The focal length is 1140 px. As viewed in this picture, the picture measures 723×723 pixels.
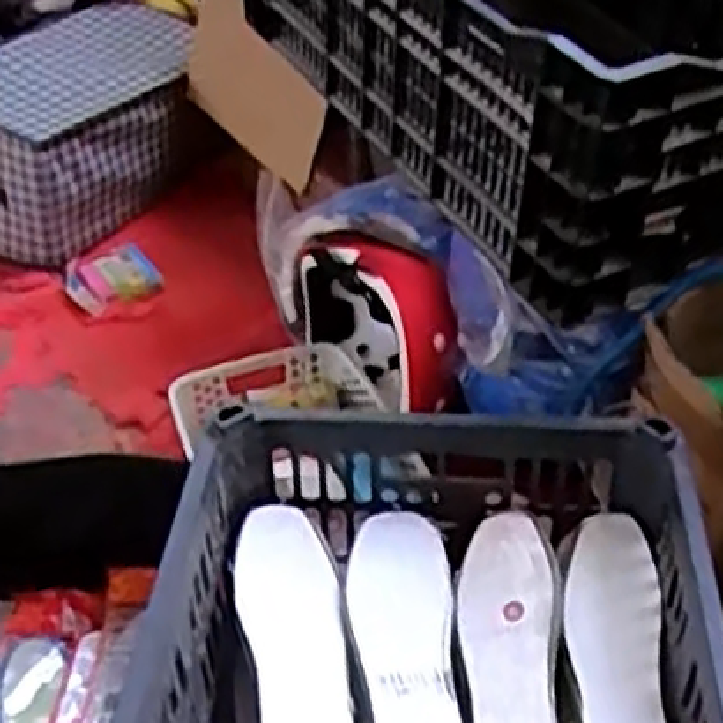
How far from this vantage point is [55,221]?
160.3 cm

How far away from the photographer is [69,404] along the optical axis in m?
1.332

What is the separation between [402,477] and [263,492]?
110mm

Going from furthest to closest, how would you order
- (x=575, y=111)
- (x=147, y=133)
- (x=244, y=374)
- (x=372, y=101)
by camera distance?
(x=147, y=133) → (x=244, y=374) → (x=372, y=101) → (x=575, y=111)

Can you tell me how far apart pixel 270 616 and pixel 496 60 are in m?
0.449

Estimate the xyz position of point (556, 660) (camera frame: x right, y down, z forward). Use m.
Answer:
(0.133, 0.203, 0.779)

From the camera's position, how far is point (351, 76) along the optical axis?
1.059 metres

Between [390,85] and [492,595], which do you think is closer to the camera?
[492,595]

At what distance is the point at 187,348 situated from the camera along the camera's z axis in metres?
1.323

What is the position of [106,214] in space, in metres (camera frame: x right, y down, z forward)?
(-0.354, -0.206, 1.616)

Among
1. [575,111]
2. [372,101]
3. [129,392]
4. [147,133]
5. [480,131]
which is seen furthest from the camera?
[147,133]

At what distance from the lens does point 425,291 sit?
1166 mm

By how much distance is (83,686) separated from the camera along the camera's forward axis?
3.116ft

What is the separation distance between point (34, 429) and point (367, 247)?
0.441m

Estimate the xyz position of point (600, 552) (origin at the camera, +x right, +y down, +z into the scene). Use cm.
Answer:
(17.4, 14.0, 83.1)

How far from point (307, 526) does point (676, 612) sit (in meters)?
0.278

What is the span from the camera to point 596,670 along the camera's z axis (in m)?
0.766

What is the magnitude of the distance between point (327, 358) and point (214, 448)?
424 mm

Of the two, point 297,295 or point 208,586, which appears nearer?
point 208,586

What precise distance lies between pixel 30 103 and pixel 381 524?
2.985 ft

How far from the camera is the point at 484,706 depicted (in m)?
0.753

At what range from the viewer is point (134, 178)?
1576mm
